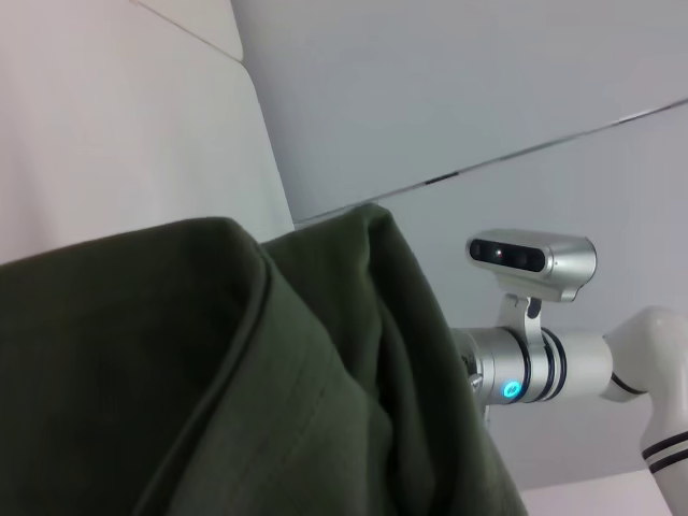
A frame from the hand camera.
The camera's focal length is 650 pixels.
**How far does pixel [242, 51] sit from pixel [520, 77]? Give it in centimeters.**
32.5

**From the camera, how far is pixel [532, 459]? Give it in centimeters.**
76.1

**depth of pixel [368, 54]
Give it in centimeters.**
77.3

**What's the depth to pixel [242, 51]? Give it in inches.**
31.0

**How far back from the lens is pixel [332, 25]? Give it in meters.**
0.782

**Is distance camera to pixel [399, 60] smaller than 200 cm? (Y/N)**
Y.

